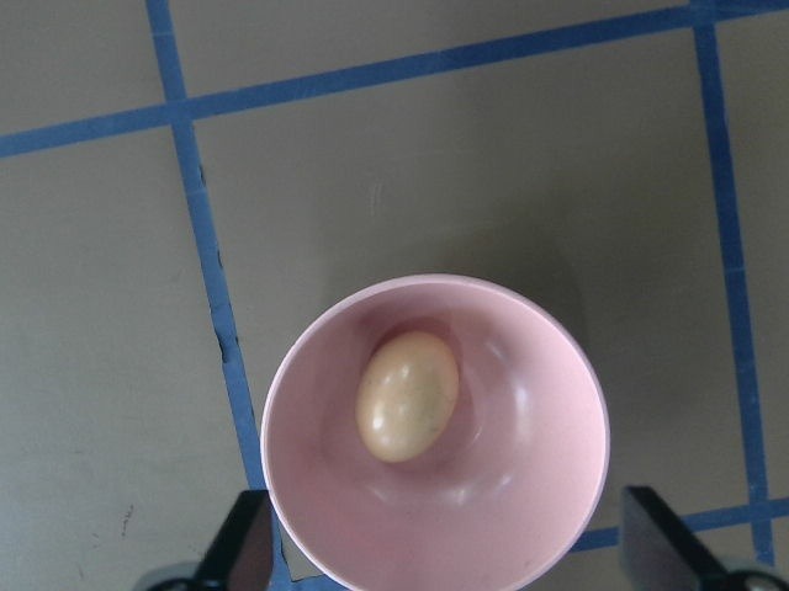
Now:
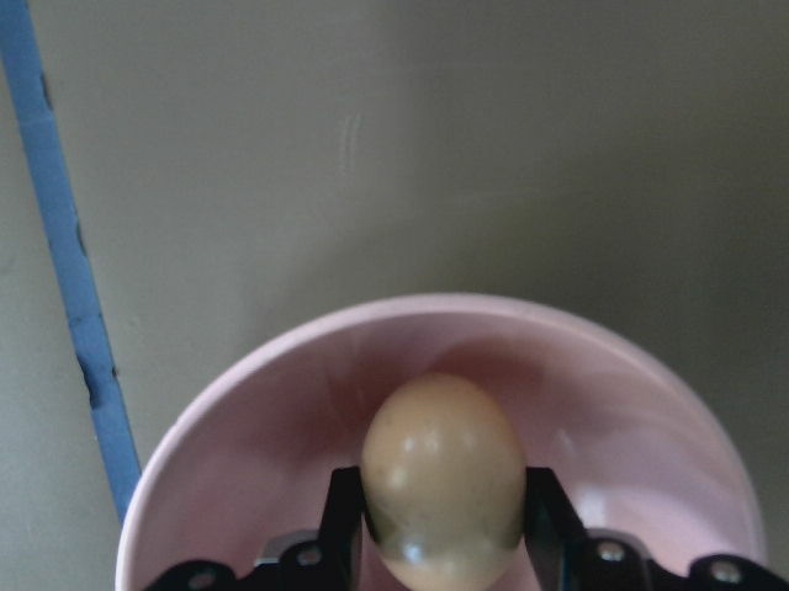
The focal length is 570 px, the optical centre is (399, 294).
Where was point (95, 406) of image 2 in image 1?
[225, 362]
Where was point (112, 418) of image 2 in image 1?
[235, 369]
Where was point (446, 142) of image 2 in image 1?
[432, 196]
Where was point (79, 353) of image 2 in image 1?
[216, 329]
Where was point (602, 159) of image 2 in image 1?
[525, 203]
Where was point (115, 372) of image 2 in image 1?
[237, 339]
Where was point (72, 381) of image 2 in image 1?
[211, 346]
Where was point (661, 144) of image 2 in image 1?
[560, 193]
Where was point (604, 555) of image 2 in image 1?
on the gripper
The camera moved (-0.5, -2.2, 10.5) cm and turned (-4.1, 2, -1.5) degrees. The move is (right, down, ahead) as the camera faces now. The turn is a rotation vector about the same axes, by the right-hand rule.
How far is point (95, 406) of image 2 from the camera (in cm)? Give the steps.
In image 1: (225, 362)
Lens distortion: small
Corrected for the turn = (225, 362) rotated by (4.1, -2, 1.5) degrees = (203, 317)
Parallax in x = 203 - 95 = 108 px
Pixels from centre = 203 - 399 = -196 px
Depth = (focal length · move right - pixels from centre · move ahead) / parallax = (570 · (-0.5) - (-196) · 10.5) / 108 = (-285 - (-2058)) / 108 = 1773 / 108 = 16.4 cm
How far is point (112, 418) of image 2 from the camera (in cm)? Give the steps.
In image 1: (235, 369)
Lens distortion: small
Corrected for the turn = (235, 369) rotated by (4.1, -2, 1.5) degrees = (213, 324)
Parallax in x = 213 - 112 = 101 px
Pixels from centre = 213 - 399 = -186 px
Depth = (focal length · move right - pixels from centre · move ahead) / parallax = (570 · (-0.5) - (-186) · 10.5) / 101 = (-285 - (-1953)) / 101 = 1668 / 101 = 16.5 cm
